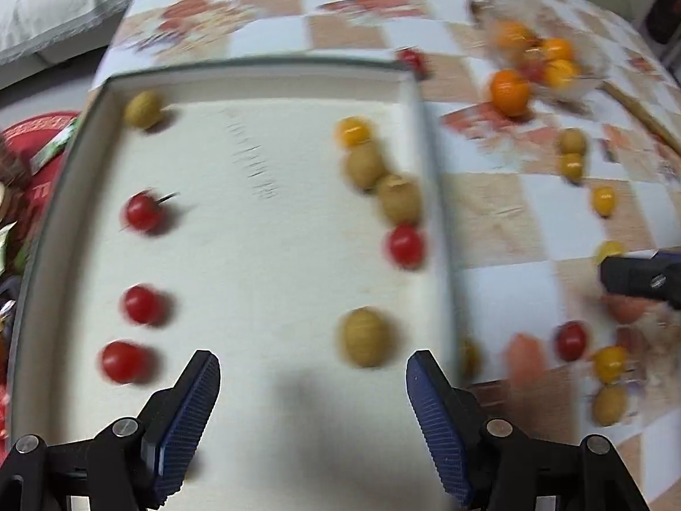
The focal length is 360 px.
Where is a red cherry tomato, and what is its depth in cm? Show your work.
Pixel: (404, 242)
Edge pixels: (392, 231), (420, 262)
Size in pixels = √((420 - 392)² + (262 - 231)²) = 42 px
Physical size ≈ 2.1 cm
Depth = focal length × physical size / size in pixels = 360 × 2.1 / 42 = 18.0 cm
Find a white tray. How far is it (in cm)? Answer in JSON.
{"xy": [310, 497], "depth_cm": 14.1}
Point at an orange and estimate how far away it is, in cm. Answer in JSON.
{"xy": [511, 93], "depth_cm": 20.6}
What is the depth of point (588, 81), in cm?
19.1
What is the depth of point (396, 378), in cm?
16.2
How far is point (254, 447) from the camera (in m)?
0.149
